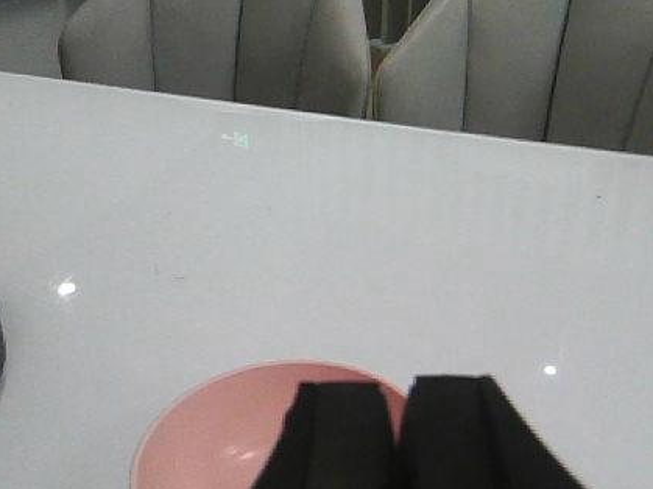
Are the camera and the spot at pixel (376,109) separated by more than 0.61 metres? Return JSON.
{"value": true}
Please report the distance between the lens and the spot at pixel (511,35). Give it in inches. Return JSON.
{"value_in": 34.7}
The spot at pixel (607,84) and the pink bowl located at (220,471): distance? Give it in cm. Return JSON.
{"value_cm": 70.6}
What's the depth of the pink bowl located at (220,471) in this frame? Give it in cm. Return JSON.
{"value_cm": 36.6}
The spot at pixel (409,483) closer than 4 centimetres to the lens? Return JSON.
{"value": false}
